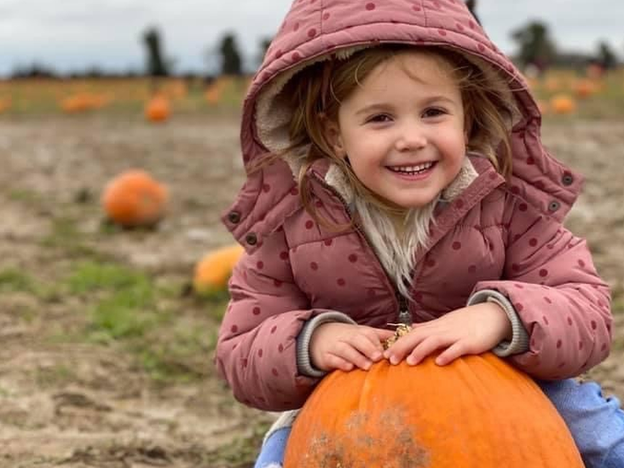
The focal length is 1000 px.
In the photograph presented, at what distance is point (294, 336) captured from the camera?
7.89ft

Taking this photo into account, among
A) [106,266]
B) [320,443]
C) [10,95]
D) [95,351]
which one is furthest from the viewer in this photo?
[10,95]

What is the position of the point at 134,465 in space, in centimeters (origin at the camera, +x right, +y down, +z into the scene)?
(-59, 77, 336)

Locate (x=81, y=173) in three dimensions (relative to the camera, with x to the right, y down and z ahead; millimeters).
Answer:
(-2492, -655, 10885)

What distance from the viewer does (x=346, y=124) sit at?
245cm

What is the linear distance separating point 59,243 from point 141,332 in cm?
232

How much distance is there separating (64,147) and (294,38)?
11852 millimetres

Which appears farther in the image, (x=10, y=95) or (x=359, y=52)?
(x=10, y=95)

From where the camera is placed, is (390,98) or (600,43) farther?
(600,43)

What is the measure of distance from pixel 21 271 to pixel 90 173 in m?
4.86

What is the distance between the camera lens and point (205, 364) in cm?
449

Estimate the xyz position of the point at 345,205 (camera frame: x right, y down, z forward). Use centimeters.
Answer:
(9, -7, 252)

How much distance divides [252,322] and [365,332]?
1.19 feet

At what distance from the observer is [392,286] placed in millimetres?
2525

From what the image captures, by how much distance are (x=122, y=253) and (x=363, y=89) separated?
4.70 m

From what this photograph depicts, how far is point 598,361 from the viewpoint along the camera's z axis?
2.42 metres

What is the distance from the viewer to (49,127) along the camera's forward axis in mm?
17422

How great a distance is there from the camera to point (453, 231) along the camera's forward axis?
2.49 m

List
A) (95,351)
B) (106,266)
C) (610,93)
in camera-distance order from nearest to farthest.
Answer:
(95,351)
(106,266)
(610,93)

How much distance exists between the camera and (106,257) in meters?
6.68

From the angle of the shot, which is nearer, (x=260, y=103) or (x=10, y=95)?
(x=260, y=103)

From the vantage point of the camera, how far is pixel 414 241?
2482 mm

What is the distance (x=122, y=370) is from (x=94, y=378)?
0.17 meters
